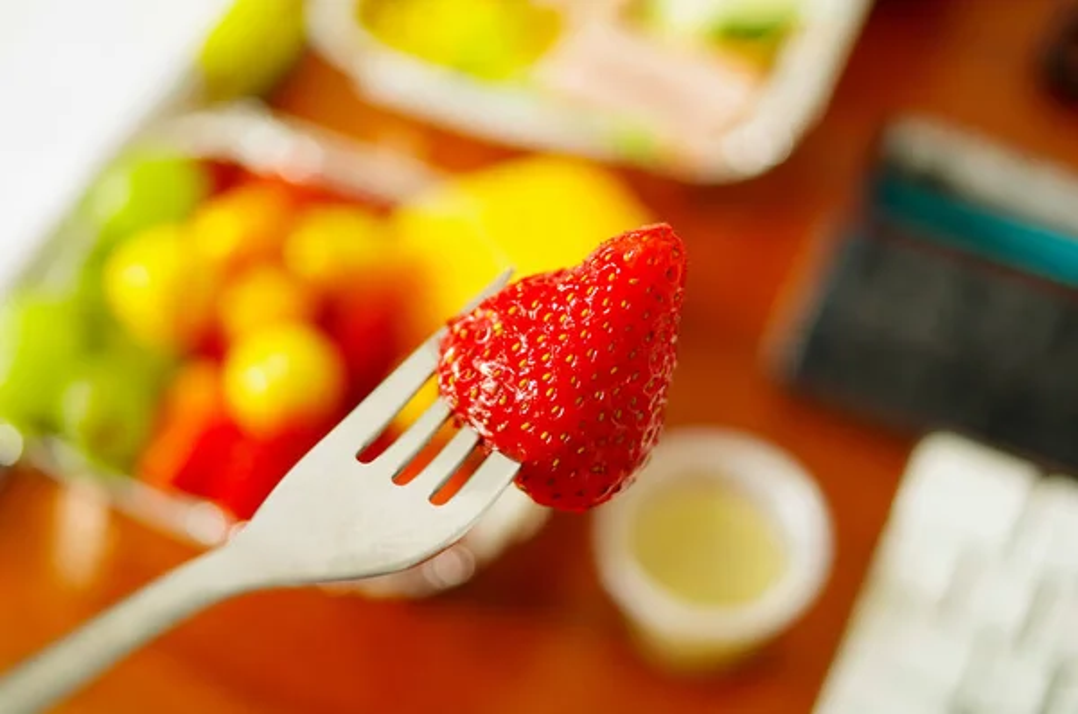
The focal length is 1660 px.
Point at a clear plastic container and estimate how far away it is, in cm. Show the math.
Pixel: (302, 168)
Edges: (211, 114), (345, 589)
Size in pixels = √((345 - 211)² + (589 - 114)²) = 494 px
True size ≈ 12.1 cm
Distance = focal length · true size / size in pixels = 1660 · 12.1 / 494 = 40.7 cm
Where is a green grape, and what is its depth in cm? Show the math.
Pixel: (146, 193)
Edges: (90, 213), (207, 173)
Size in pixels = √((207 - 90)² + (213 - 173)²) = 124 px
True size ≈ 2.9 cm
Distance = focal length · true size / size in pixels = 1660 · 2.9 / 124 = 38.8 cm
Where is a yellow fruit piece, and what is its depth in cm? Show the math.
Pixel: (509, 227)
Edges: (412, 261), (626, 186)
Size in pixels = √((626 - 412)² + (261 - 186)²) = 227 px
True size ≈ 5.4 cm
Distance = focal length · true size / size in pixels = 1660 · 5.4 / 227 = 39.5 cm
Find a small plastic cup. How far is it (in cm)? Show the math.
Pixel: (696, 615)
Edges: (649, 657), (777, 448)
Size in pixels = √((777 - 649)² + (657 - 448)²) = 245 px
True size ≈ 5.3 cm
Distance = focal length · true size / size in pixels = 1660 · 5.3 / 245 = 35.9 cm
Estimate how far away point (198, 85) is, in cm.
44.2
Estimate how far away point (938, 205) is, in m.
0.426
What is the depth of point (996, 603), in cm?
32.3
